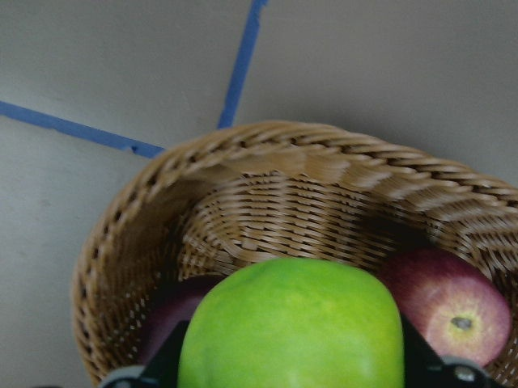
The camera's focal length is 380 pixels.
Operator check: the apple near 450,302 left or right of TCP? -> right
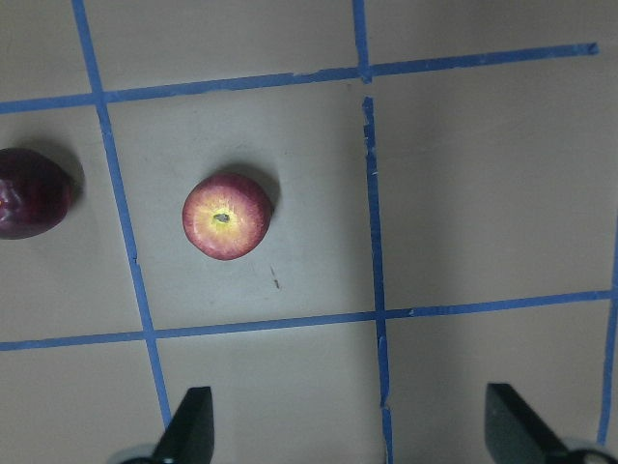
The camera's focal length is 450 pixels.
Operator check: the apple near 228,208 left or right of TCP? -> left
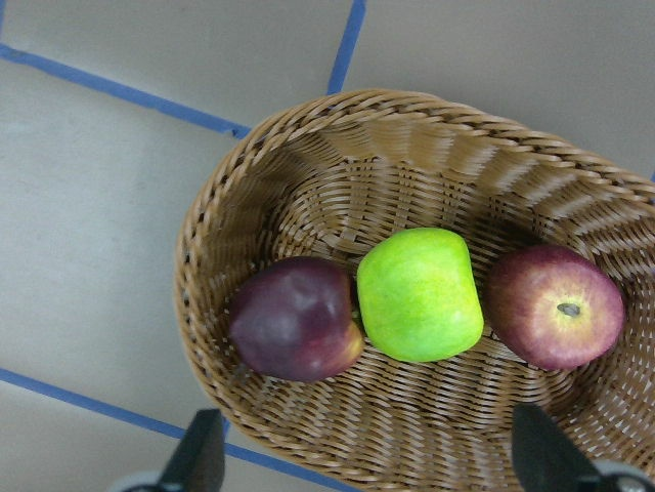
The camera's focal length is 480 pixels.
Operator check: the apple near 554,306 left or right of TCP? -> right
